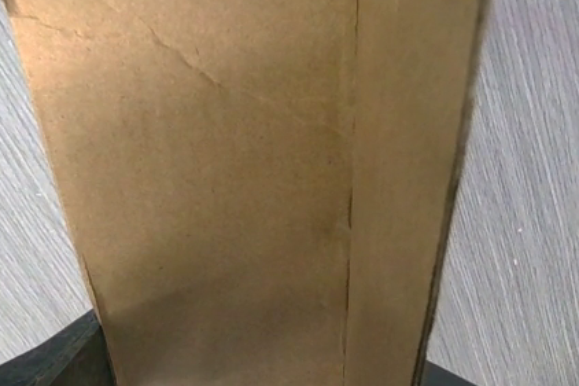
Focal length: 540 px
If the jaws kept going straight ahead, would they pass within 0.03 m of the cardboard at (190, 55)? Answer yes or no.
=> no
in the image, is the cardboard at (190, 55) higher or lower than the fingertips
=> higher
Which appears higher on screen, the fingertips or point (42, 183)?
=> point (42, 183)
